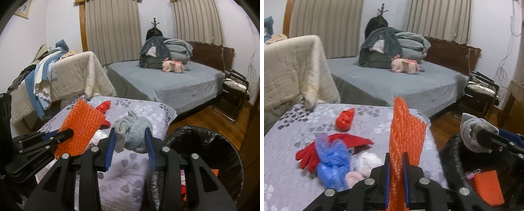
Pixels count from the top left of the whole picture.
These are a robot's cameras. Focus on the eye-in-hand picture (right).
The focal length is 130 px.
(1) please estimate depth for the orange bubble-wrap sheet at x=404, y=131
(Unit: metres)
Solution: 0.13m
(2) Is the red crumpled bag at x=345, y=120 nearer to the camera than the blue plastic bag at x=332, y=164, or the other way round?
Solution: The blue plastic bag
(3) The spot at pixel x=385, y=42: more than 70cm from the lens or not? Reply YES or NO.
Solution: YES
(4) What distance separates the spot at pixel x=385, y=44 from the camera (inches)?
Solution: 54in
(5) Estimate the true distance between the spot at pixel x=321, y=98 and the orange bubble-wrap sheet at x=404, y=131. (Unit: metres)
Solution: 0.60m
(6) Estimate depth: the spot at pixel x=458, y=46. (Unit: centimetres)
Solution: 206cm
